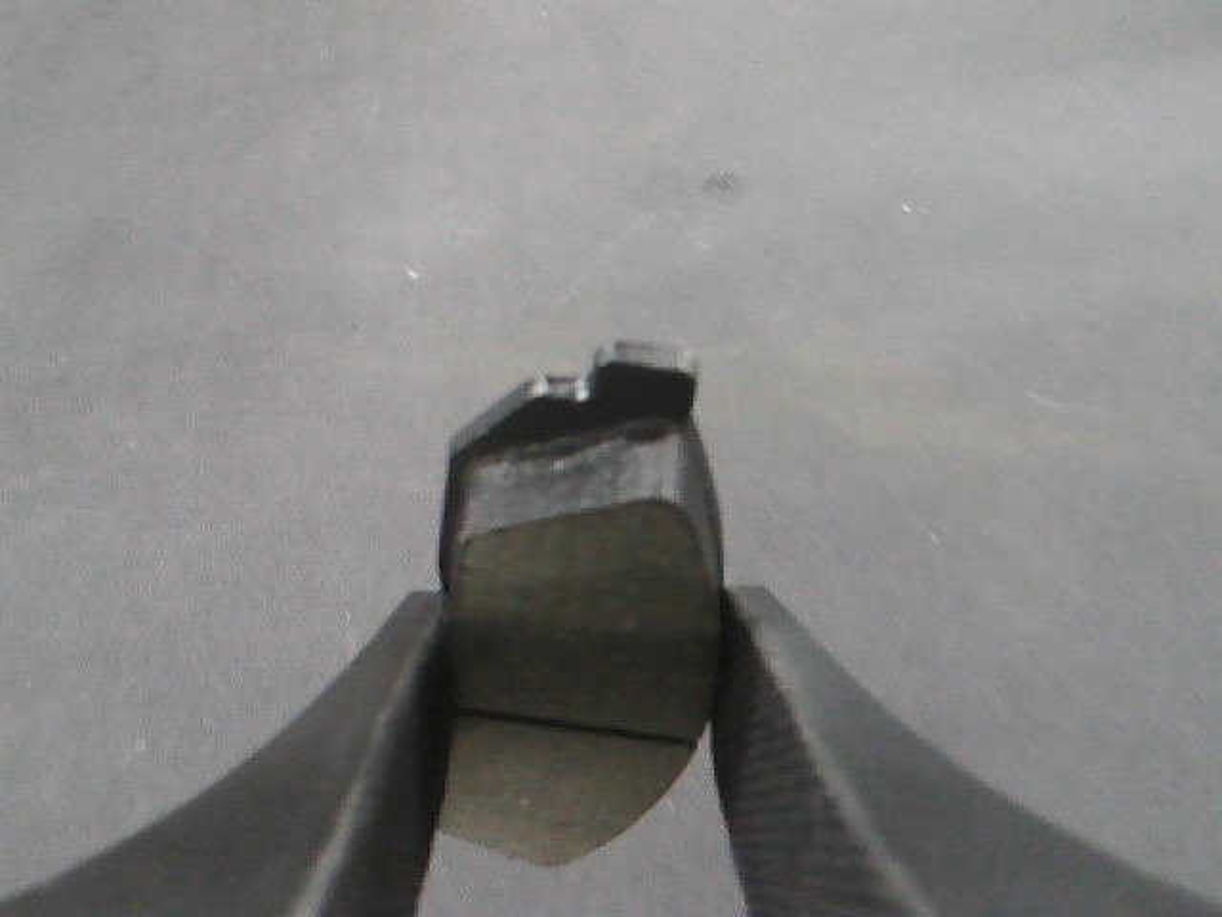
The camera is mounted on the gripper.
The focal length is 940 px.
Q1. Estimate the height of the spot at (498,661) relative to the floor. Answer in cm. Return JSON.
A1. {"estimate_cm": 21}

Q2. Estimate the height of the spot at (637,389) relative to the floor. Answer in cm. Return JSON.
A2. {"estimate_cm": 24}

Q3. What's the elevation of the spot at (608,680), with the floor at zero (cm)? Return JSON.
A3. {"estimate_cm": 21}

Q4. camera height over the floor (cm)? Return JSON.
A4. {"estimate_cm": 32}

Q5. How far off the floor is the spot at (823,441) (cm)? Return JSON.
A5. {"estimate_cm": 0}

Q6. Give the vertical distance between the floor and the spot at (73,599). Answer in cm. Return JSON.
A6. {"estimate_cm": 0}

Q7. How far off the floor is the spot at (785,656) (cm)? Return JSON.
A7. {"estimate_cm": 22}

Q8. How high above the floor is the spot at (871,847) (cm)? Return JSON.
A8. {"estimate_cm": 24}

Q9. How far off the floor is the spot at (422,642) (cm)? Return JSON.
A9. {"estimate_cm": 22}

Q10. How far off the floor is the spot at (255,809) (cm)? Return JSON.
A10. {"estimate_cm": 24}

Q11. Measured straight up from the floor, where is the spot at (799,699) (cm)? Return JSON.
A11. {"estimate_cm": 23}

